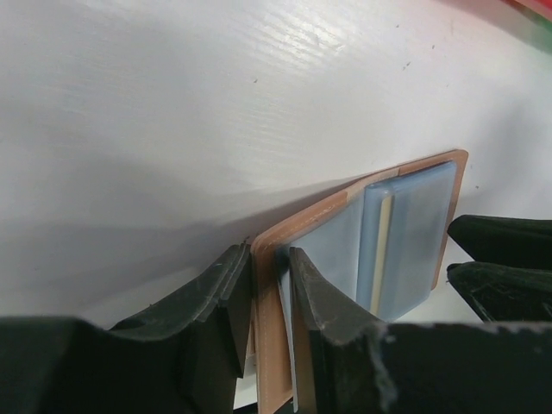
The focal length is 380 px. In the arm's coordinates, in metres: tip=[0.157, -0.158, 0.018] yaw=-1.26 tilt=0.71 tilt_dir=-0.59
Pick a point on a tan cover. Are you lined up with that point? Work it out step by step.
Tan cover: at (269, 328)
Going straight down, the gripper lands at: (266, 249)
Gap right in the image ≈ -0.001 m
Gap up in the image ≈ -0.041 m
Image right, in the arm's axes = (cos(yaw), sin(yaw)) = (cos(-1.26), sin(-1.26)) = (0.306, -0.952)
Image up, in the arm's axes = (-sin(yaw), cos(yaw)) = (0.952, 0.306)
Move = gap right × image right + gap up × image up = -0.001 × (0.306, -0.952) + (-0.041) × (0.952, 0.306) = (-0.039, -0.012) m
New position = tip + move = (0.157, -0.158) + (-0.039, -0.012) = (0.118, -0.170) m
Distance to move = √((-0.039)² + (-0.012)²) = 0.041 m
Lined up (within 0.02 m)? 0.041 ≥ 0.02, so no
